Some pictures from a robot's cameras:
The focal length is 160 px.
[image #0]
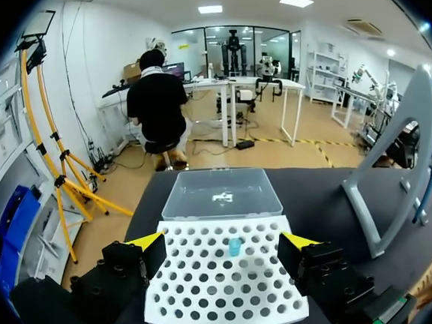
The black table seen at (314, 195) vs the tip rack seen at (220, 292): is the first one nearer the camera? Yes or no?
No.
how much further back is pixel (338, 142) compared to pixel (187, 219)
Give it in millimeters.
By about 1686 mm.
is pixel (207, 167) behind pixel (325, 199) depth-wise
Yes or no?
Yes.
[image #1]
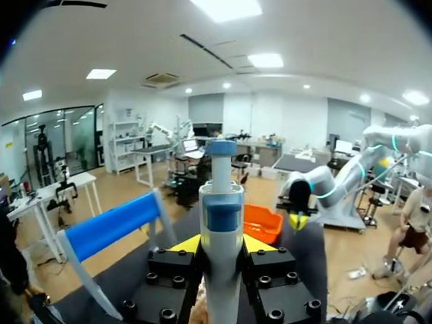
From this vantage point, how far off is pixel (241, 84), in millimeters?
Somewhere near 4315 mm.
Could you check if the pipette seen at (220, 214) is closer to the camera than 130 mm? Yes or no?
Yes.
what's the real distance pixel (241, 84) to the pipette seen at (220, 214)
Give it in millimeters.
Around 4894 mm, point to point.
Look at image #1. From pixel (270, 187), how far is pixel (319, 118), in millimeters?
About 3096 mm apart.
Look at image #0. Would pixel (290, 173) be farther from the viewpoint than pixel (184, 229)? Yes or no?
Yes.
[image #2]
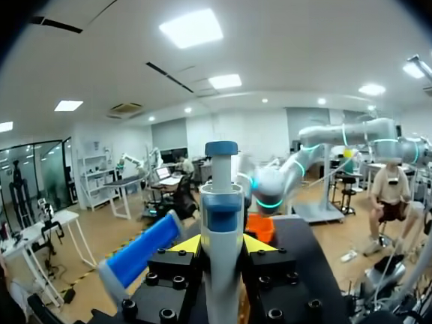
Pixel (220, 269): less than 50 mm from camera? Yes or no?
No.
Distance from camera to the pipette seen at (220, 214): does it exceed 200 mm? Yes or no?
No.
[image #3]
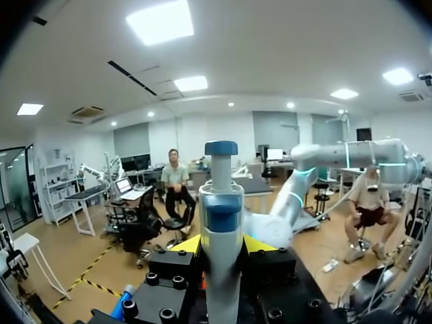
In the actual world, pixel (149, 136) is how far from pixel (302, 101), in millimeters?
approx 5172 mm
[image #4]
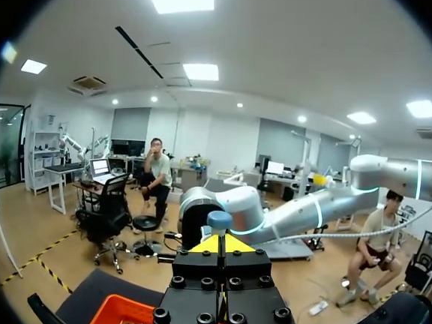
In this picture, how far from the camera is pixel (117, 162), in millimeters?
I'd say 4508 mm.
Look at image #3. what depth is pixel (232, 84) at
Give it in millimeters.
Looks like 3155 mm.
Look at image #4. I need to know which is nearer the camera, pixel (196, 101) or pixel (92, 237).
Pixel (92, 237) is nearer the lens.
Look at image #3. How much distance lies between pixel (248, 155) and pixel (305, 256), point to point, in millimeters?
It's about 4226 mm.
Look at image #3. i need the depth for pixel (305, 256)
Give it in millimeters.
Approximately 1415 mm.
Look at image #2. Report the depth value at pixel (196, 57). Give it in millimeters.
Pixel (196, 57) sits about 2047 mm away.
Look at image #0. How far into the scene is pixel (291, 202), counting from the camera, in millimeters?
It's roughly 230 mm from the lens.
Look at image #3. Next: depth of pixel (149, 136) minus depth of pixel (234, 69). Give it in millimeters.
Something like 2947 mm.
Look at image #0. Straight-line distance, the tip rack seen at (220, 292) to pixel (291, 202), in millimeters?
Roughly 187 mm.
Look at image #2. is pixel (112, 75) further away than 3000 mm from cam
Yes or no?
No.
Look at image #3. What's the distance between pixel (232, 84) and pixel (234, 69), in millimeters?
Close to 707 mm.
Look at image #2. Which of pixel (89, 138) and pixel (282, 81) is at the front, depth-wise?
pixel (282, 81)
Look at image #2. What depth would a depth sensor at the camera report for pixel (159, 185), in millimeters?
It's 2222 mm away.
